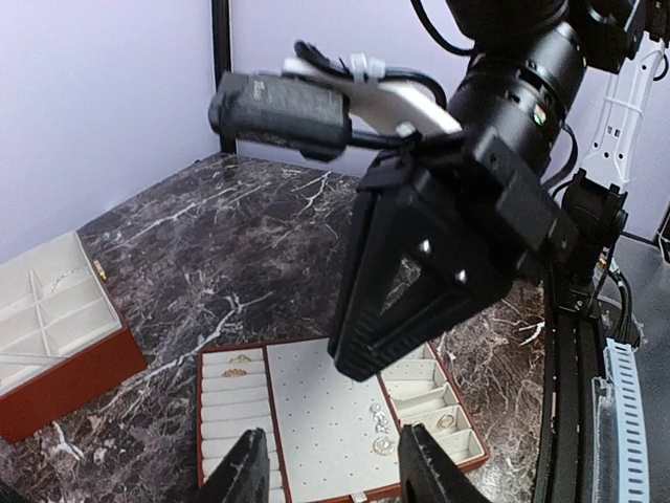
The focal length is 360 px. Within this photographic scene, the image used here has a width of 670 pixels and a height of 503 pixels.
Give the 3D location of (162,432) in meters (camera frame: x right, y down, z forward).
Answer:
(-0.137, 0.150, 0.255)

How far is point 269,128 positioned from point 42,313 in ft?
1.22

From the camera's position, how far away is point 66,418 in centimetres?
24.9

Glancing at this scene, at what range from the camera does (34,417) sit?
0.22m

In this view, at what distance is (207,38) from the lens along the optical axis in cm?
69.4

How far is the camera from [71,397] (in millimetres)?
252

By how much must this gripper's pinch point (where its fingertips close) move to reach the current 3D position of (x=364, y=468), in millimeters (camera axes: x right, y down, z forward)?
(25, 97, 128)

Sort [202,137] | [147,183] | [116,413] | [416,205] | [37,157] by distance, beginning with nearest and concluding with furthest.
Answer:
[416,205] < [116,413] < [37,157] < [147,183] < [202,137]

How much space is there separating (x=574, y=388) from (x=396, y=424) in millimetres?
202

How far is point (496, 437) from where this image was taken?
25.4cm

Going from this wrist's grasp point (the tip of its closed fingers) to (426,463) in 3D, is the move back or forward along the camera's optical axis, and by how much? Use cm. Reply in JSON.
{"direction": "back", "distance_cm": 2.3}

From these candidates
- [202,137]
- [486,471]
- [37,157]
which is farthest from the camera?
[202,137]

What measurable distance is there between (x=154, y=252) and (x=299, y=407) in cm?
32.4

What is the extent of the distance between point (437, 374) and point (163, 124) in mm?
691

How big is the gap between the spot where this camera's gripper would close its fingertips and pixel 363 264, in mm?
70

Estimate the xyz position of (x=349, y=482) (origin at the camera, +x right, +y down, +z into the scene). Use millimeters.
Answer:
(16, 156, 211)

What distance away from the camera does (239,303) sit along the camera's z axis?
0.39 m

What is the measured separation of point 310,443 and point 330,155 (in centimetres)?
20.3

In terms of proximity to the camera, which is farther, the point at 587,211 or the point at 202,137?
the point at 202,137

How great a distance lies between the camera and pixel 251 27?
68.8 cm

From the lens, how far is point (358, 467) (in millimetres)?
221

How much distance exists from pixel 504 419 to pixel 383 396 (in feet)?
0.38

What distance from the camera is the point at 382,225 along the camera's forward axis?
133 mm

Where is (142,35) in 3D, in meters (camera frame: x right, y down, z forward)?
(-0.352, -0.418, 0.540)

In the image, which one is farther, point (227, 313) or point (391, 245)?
point (227, 313)

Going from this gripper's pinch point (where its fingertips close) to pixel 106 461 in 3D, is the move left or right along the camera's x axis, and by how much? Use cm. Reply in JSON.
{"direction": "left", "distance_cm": 18.4}

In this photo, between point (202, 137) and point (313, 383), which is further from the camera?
point (202, 137)
